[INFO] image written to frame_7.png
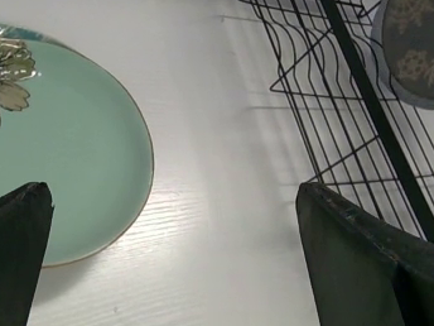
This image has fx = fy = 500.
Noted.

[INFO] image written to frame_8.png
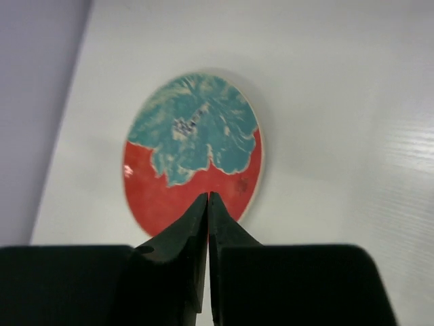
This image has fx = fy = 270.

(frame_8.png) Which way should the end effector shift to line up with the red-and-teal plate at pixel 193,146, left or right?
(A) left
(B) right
A

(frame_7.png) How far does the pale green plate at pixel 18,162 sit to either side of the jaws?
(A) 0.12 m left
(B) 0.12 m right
A

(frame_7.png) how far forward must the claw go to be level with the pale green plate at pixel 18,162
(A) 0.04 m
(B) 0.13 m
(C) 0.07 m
B

